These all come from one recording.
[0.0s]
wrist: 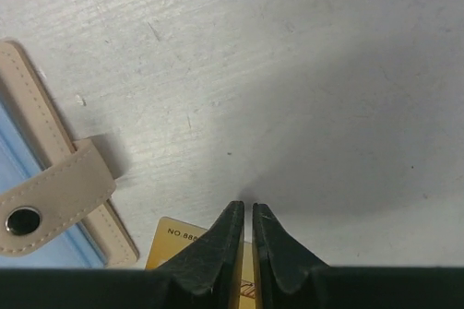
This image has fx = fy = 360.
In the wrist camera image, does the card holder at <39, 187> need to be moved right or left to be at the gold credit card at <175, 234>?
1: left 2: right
2
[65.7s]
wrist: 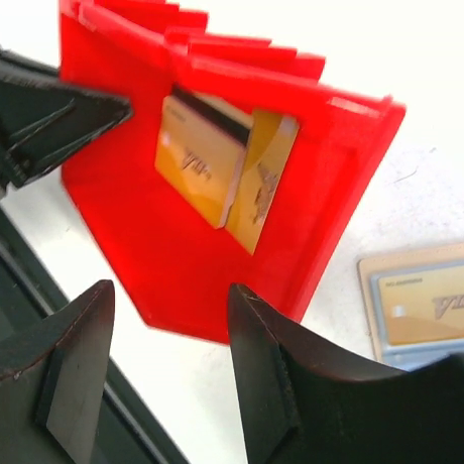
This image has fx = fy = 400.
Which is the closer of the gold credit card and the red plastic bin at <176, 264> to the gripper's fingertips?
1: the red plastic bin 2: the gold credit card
1
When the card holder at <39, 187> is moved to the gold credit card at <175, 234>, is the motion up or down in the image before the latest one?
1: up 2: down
2
